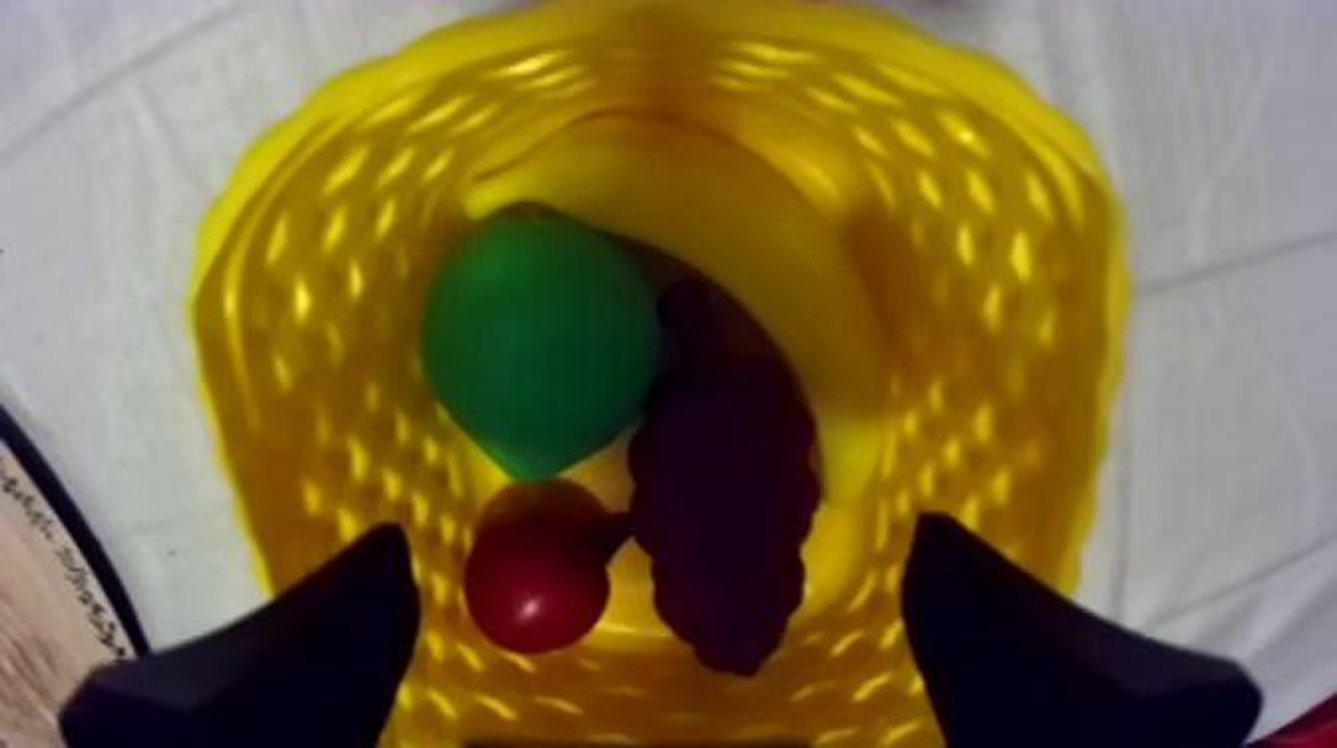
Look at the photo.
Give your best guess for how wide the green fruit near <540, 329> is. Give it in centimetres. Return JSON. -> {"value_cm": 5.6}
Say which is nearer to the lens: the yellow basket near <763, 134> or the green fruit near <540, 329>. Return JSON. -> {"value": "green fruit"}
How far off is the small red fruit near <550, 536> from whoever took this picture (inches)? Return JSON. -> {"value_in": 8.8}
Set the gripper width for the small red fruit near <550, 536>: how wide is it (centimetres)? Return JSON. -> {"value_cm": 4.4}
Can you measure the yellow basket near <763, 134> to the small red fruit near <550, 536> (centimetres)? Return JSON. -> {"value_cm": 13.0}
